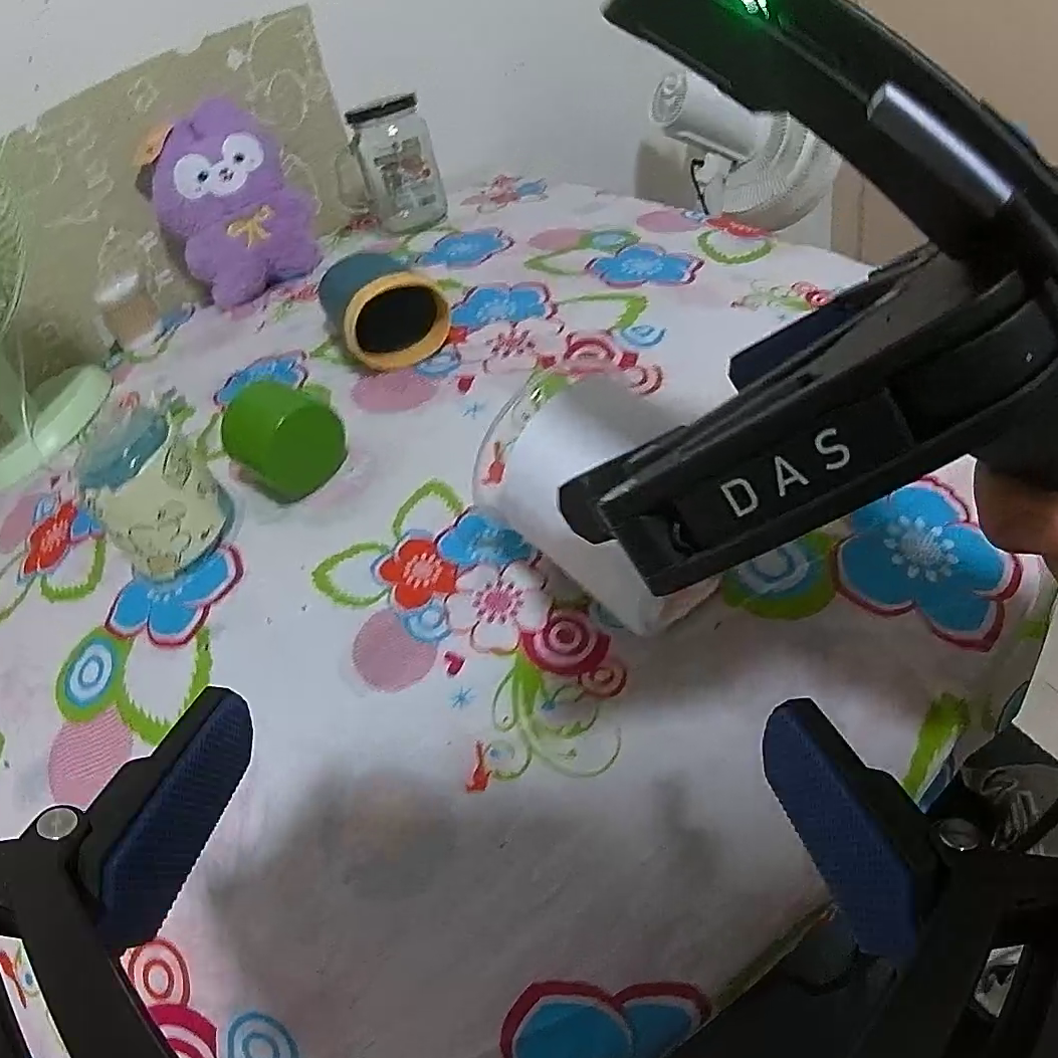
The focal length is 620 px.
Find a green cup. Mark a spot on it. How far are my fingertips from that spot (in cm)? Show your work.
Where the fingertips would meet: pixel (501, 676), depth ≈ 13.1 cm
Green cup: pixel (276, 429), depth ≈ 27.6 cm
Ahead = object depth - fingertip depth = 27.6 - 13.1 = 14.5 cm
Right of the fingertips ≈ -10.6 cm
Down from the fingertips ≈ -7.5 cm
Distance = √(ahead² + right² + down²) = √(14.5² + (-10.6)² + (-7.5)²) = 19.5 cm
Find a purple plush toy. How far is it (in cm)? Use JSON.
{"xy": [221, 193], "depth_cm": 48.0}
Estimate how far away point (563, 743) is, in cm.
19.1
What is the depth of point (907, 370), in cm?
7.1
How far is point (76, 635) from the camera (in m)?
0.272
